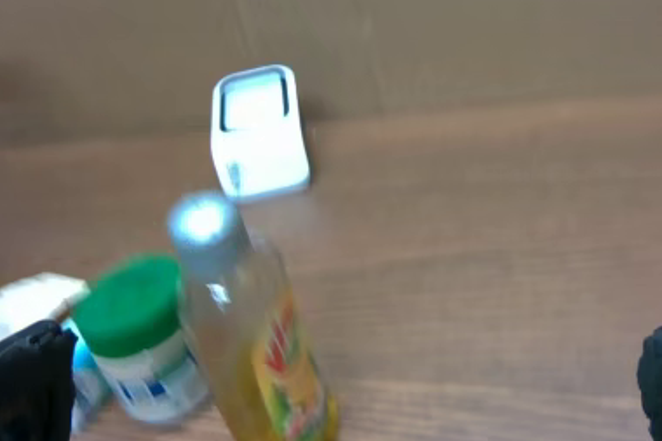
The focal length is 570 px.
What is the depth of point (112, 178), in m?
0.671
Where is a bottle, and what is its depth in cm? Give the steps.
Location: (277, 403)
Edges: (195, 351), (294, 313)
Apparent size = sqrt((294 - 195)^2 + (351 - 313)^2) = 106 px
Physical size: about 4.7 cm
Distance = focal length * physical size / apparent size = 570 * 4.7 / 106 = 25.3 cm
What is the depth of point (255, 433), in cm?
27.5
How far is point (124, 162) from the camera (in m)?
0.706
